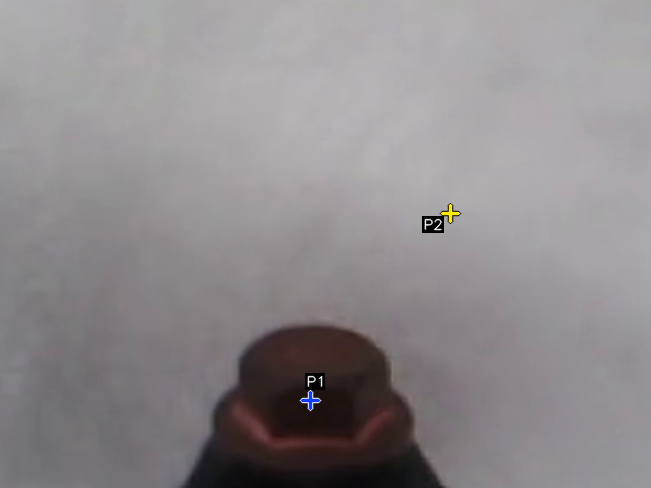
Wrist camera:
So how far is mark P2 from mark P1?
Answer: 40 mm
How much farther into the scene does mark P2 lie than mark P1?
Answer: 32 mm
